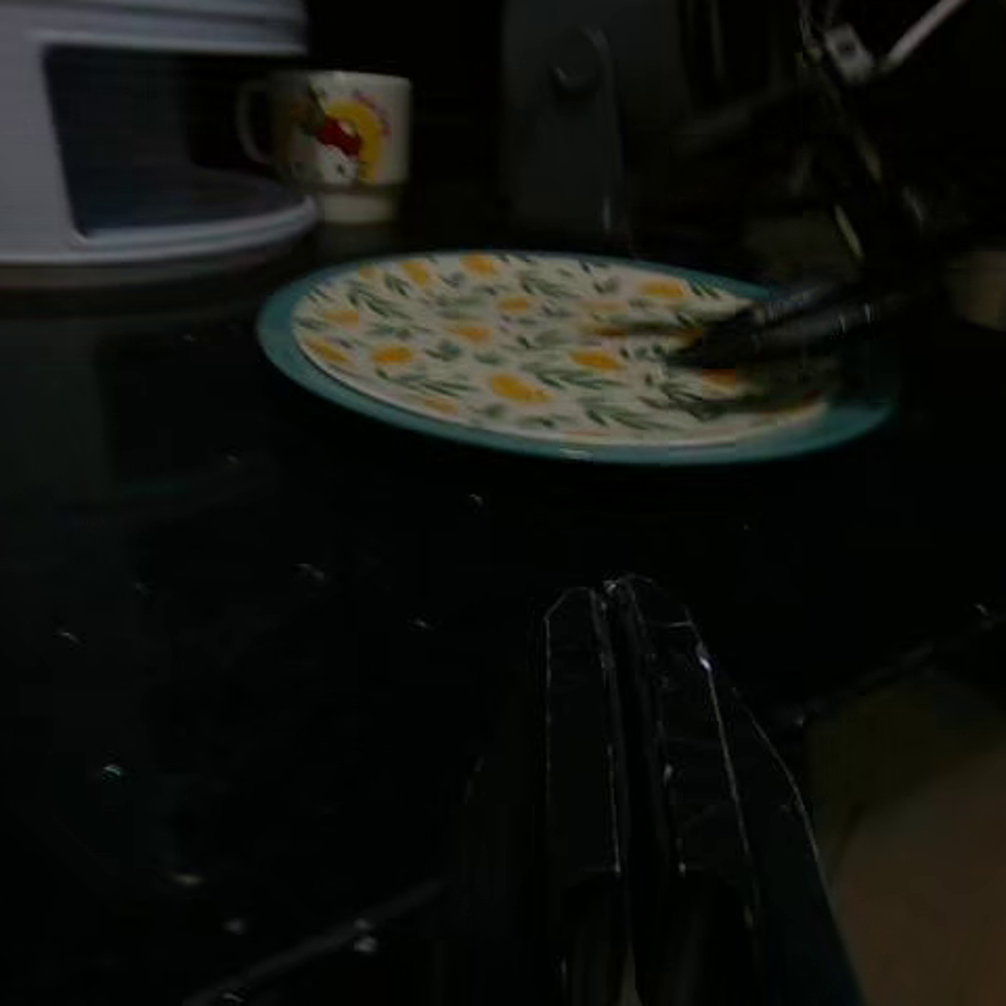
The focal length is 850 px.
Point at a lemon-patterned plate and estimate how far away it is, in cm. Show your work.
Position in the image: (514, 351)
Endpoints: (259, 328), (886, 385)
Apparent span = sqrt((886 - 259)^2 + (385 - 328)^2) = 630 px
Physical span ≈ 20.5 cm
Depth = focal length * physical span / apparent span = 850 * 20.5 / 630 = 27.7 cm
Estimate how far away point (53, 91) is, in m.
0.332
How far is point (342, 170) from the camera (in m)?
0.498
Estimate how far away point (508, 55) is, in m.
0.434
